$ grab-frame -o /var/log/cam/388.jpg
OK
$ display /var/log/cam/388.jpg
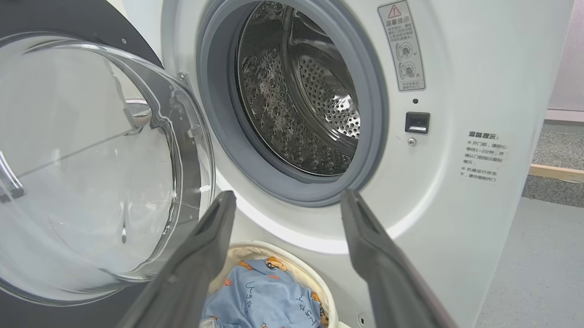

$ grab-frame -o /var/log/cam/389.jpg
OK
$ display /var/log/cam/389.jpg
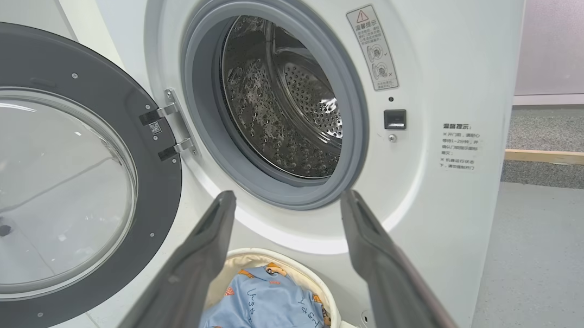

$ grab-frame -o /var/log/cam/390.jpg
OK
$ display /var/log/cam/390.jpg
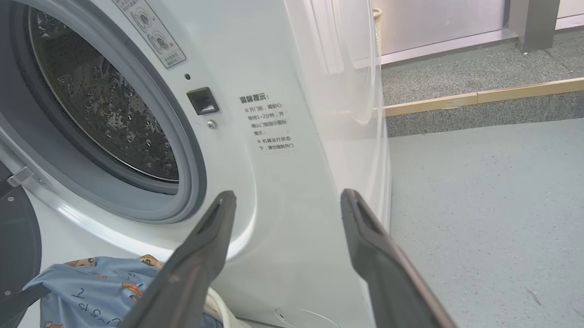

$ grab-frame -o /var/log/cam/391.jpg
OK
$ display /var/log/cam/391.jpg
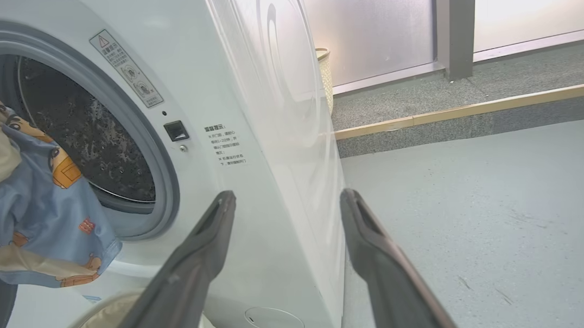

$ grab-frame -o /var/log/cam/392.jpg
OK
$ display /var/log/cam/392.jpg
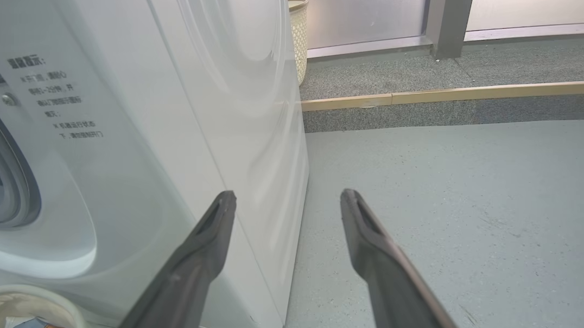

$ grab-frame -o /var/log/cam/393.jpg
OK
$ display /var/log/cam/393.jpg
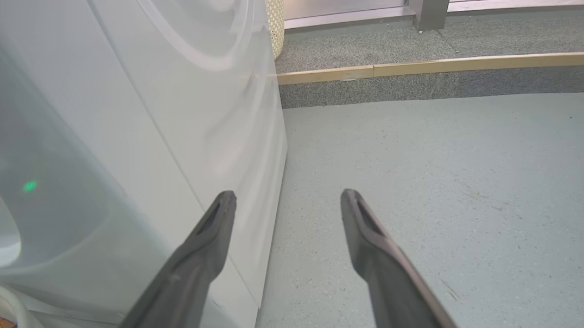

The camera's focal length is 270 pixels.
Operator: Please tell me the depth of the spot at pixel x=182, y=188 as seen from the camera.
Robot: approx. 21.2 centimeters
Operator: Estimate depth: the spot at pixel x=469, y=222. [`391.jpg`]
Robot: approx. 65.5 centimeters
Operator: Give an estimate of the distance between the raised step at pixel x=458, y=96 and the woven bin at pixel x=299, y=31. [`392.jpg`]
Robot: approx. 50.2 centimeters
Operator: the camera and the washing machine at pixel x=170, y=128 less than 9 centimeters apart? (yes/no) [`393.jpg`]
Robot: no
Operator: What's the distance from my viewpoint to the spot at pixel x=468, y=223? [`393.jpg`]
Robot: approx. 51.3 centimeters
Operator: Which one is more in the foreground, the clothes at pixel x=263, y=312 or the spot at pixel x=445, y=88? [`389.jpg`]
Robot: the spot at pixel x=445, y=88
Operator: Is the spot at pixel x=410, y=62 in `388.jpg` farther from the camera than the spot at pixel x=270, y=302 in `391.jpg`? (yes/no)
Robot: no
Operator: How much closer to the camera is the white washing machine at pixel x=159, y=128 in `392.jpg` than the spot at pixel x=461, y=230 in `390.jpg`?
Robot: 42.8 centimeters
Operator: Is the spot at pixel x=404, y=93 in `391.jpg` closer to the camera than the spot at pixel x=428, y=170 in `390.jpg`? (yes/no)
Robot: no
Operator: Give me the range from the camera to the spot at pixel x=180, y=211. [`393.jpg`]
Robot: approx. 20.8 centimeters
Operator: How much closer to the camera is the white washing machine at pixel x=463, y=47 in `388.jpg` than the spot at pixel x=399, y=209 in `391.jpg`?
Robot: 53.8 centimeters
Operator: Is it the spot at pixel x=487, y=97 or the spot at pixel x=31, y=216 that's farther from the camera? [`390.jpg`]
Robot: the spot at pixel x=487, y=97
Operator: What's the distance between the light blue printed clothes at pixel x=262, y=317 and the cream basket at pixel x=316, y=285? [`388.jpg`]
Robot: approx. 10.3 centimeters
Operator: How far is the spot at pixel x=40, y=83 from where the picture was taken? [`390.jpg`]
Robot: approx. 38.2 centimeters
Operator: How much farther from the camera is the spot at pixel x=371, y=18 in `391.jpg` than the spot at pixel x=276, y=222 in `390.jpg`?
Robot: 79.3 centimeters
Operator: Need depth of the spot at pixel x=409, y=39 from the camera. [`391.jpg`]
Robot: approx. 109.3 centimeters
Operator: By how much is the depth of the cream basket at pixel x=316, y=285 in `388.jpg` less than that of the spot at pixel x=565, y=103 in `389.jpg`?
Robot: 43.5 centimeters
